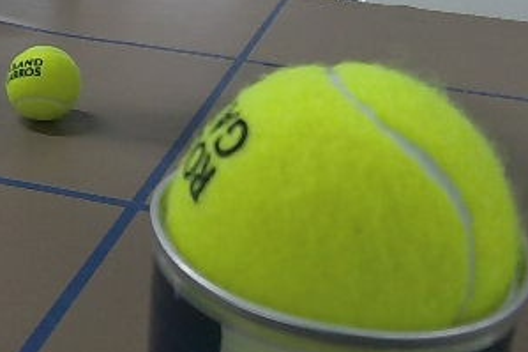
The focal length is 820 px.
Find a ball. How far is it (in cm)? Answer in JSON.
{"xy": [343, 198], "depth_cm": 13.7}
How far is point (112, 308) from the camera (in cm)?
49.3
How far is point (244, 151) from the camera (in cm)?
14.7
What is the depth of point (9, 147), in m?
0.70
